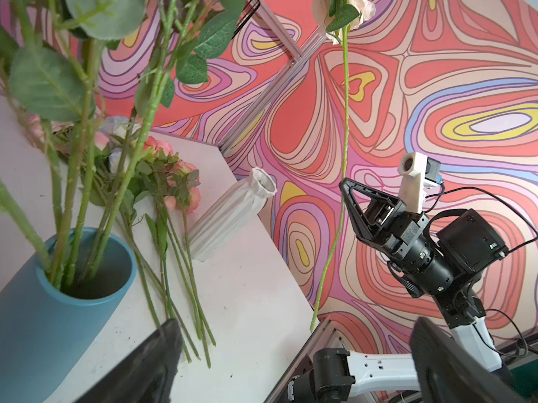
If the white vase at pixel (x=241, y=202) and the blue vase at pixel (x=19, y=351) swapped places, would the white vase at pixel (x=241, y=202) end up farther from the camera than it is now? No.
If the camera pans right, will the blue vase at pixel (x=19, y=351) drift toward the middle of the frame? No.
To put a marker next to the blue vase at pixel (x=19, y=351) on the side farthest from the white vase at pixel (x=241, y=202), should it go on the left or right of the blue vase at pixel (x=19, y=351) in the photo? Left.
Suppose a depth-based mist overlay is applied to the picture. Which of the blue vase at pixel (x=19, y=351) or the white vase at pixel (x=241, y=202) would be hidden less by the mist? The blue vase.
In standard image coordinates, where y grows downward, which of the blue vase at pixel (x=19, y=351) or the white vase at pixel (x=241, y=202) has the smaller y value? The white vase.
